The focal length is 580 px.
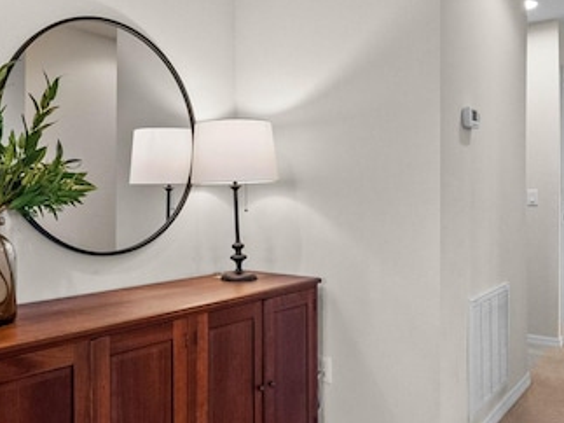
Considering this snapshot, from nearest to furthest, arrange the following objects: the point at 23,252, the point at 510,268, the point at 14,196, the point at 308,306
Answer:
1. the point at 14,196
2. the point at 23,252
3. the point at 308,306
4. the point at 510,268

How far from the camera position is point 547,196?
4569mm

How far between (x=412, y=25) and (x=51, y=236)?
1647mm

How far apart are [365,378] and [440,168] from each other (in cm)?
96

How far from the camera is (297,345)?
2473 millimetres

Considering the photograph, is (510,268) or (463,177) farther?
(510,268)

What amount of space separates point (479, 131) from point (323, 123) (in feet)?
2.56

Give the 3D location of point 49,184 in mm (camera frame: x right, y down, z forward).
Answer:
(-670, -79, 1636)

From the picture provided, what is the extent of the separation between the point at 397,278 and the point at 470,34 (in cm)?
118

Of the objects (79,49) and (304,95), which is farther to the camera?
(304,95)

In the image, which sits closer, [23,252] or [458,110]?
[23,252]

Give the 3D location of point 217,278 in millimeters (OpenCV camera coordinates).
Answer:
(-294, 300, 2592)

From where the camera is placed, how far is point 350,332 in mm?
2602

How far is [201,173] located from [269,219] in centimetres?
51

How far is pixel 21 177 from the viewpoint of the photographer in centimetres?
160

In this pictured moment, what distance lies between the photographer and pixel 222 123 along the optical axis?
7.97ft

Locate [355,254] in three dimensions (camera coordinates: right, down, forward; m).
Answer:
(0.32, 0.19, 2.57)

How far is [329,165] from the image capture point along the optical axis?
2.63 metres

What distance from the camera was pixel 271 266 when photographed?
280 centimetres

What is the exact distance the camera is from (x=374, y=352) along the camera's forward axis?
2535mm

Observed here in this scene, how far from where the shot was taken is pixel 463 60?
102 inches

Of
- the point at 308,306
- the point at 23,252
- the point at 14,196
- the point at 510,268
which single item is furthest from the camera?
the point at 510,268

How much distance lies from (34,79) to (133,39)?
0.51m
